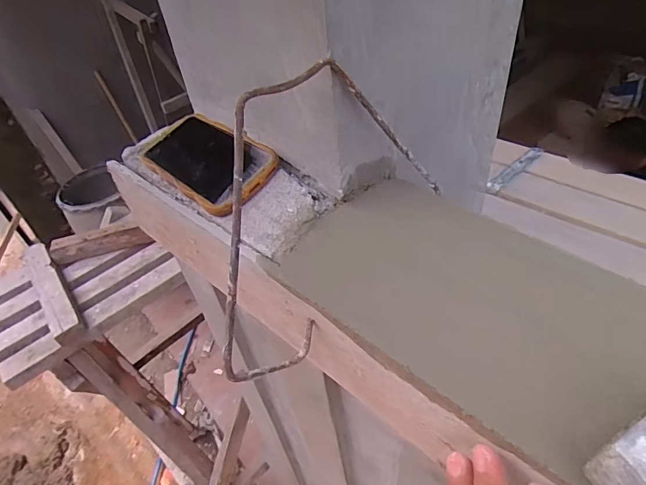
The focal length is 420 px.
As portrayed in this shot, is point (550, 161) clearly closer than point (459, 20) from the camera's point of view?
No

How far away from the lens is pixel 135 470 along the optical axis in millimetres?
1989

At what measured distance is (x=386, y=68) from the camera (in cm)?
32.3

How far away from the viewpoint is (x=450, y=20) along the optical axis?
0.35m

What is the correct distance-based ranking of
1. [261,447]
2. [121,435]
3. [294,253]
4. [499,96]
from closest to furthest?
[294,253]
[499,96]
[261,447]
[121,435]

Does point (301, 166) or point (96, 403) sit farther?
point (96, 403)

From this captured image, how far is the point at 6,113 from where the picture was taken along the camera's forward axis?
2163mm

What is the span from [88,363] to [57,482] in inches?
60.72

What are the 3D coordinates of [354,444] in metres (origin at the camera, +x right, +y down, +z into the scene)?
(0.039, 0.246, 0.517)

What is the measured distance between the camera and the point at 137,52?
2284 millimetres

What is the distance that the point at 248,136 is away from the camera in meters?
0.41

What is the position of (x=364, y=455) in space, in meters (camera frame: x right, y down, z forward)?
(0.051, 0.260, 0.517)

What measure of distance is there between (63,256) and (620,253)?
118.7 centimetres

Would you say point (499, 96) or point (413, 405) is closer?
point (413, 405)

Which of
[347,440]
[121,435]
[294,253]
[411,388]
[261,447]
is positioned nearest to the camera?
[411,388]

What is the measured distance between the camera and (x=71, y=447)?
206.8 centimetres

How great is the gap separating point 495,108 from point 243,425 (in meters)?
1.13

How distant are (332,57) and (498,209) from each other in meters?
0.65

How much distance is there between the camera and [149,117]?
2.40 meters

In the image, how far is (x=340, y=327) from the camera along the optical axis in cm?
28.9

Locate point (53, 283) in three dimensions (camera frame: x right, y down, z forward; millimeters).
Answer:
(-571, 87, 897)

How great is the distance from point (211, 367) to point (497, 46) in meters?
2.09

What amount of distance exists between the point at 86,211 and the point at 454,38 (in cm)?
214.1
